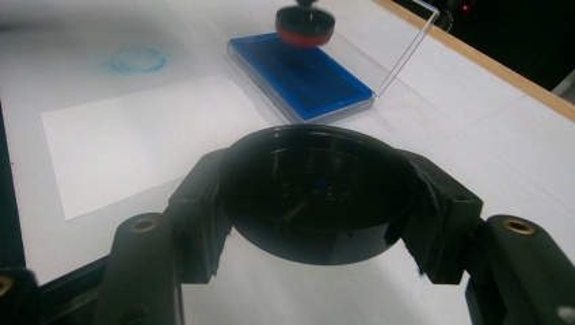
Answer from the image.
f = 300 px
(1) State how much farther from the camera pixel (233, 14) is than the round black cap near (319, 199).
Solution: 0.270 meters
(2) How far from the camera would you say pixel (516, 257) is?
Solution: 0.057 meters
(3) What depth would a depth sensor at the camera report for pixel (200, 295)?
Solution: 0.154 meters
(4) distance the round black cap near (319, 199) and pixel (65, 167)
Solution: 0.179 meters
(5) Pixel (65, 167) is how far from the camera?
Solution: 0.192 meters
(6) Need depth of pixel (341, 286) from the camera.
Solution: 0.169 meters
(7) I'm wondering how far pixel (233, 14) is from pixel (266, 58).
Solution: 0.132 meters
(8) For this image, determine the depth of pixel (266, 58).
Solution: 0.291 meters
